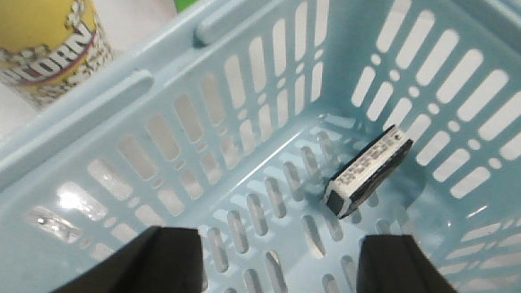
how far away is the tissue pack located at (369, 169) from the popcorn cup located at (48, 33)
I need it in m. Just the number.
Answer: 0.248
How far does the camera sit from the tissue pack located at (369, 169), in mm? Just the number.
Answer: 338
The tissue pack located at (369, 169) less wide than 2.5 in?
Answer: yep
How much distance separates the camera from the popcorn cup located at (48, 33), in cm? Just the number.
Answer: 30.5
